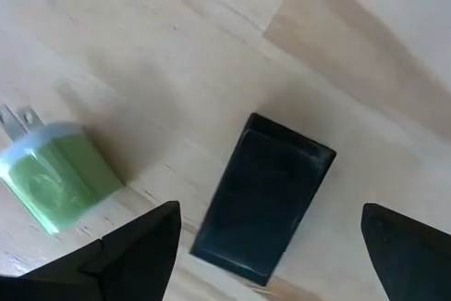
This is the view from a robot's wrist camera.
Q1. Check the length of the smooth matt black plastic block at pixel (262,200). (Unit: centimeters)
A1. 6.0

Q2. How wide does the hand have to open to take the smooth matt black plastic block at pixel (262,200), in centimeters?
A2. 3.4

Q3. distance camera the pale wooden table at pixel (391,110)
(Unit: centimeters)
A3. 11.7

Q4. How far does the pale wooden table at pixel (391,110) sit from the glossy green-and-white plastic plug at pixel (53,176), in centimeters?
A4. 12.9

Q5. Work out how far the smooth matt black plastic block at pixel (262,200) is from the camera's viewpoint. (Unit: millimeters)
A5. 113

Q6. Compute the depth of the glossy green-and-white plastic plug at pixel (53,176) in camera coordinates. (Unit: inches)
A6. 4.2

